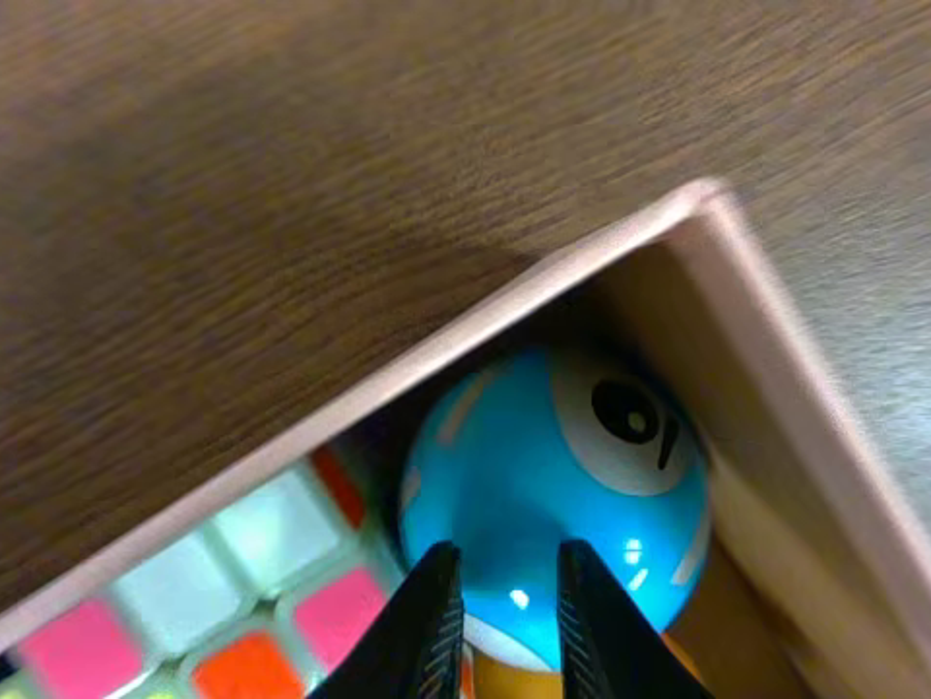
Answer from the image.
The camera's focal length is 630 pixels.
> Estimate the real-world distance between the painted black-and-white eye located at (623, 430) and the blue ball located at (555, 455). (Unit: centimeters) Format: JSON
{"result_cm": 1.4}
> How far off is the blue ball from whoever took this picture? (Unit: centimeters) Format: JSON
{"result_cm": 10.5}
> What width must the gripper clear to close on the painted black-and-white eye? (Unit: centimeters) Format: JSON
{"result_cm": 3.0}
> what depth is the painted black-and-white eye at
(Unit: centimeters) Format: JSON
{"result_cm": 11.0}
